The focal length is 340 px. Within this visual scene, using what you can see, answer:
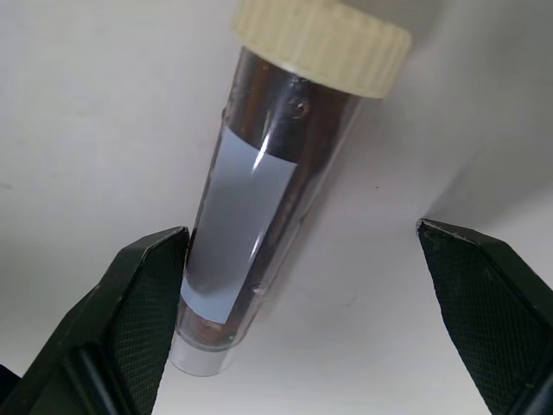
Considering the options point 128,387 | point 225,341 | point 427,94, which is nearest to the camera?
point 128,387

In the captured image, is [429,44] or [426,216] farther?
[426,216]

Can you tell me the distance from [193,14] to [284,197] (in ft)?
0.16

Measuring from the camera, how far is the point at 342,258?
11.3cm

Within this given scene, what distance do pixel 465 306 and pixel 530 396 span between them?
2.0 cm

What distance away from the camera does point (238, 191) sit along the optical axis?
0.08m

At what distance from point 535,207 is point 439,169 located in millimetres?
31

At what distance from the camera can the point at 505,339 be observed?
0.212 feet

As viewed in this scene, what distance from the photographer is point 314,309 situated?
128mm

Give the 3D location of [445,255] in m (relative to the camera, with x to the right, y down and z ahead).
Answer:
(0.044, 0.013, 0.086)

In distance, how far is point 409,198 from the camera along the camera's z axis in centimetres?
9.9

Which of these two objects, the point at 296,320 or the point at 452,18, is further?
the point at 296,320

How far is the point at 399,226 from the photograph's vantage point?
0.340ft

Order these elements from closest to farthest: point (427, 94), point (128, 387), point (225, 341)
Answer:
1. point (128, 387)
2. point (427, 94)
3. point (225, 341)

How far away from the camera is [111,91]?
0.316 feet

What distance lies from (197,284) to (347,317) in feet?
0.20

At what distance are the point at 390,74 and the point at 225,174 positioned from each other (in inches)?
1.55

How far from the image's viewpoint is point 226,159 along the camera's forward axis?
7.5 cm

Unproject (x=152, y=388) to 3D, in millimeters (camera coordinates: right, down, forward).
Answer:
(-26, 40, 74)

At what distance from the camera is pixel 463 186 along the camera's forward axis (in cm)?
9.5

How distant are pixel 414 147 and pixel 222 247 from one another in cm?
5.7

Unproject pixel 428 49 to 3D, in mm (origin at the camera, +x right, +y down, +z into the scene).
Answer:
(35, -35, 77)

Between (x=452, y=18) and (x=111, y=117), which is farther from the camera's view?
(x=111, y=117)
